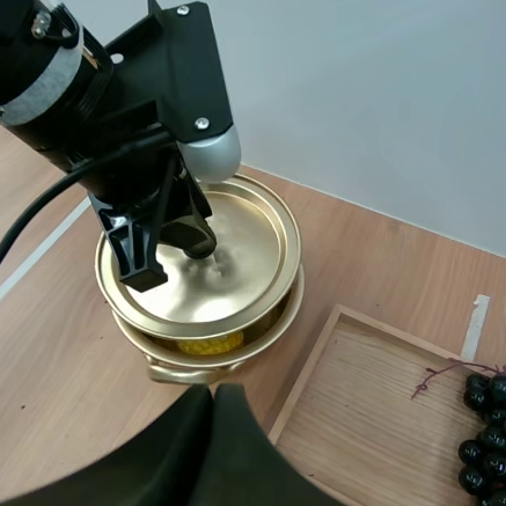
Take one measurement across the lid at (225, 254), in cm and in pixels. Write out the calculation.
Physical size ≈ 16.3 cm
Endpoints: (115, 312), (293, 219)
Size in pixels = √((293 − 115)² + (312 − 219)²) = 201 px
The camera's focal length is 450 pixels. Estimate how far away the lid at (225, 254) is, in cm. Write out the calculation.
Distance from the camera = focal length × physical size ÷ size in pixels = 450 × 16.3 ÷ 201 = 36.5 cm
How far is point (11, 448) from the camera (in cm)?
37.7
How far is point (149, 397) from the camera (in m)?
0.401
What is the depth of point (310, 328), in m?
0.439
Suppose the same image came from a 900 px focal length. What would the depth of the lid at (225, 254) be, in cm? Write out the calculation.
Distance from the camera = focal length × physical size ÷ size in pixels = 900 × 16.3 ÷ 201 = 73.0 cm
